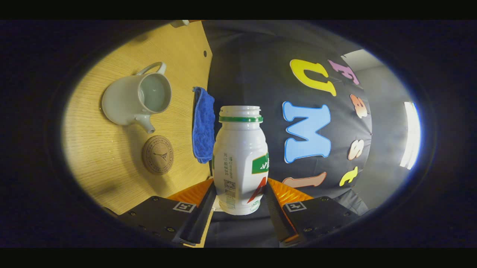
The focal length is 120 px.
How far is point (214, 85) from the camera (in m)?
0.493
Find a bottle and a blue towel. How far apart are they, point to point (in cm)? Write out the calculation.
Bottle: pixel (240, 163), depth ≈ 9.3 cm
Blue towel: pixel (204, 116), depth ≈ 34.7 cm
Difference in the image plane ≈ 14.3 cm
Depth difference = 34.7 − 9.3 = 25.4 cm
Straight-line distance = √(difference in the image plane² + depth difference²) = √(14.3² + 25.4²) = 29.1 cm
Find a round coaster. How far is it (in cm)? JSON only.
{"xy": [158, 153], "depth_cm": 16.0}
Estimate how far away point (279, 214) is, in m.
0.066
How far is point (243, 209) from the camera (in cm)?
11.4
